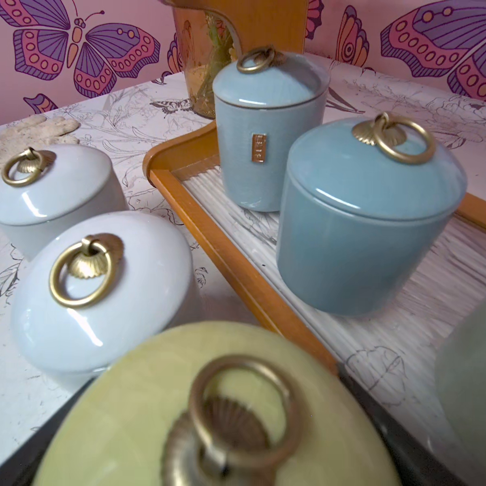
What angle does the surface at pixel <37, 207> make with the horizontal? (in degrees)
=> 38
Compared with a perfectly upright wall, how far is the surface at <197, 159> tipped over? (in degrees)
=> 2
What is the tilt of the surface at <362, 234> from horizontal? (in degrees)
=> 85
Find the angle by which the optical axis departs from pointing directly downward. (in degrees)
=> 43
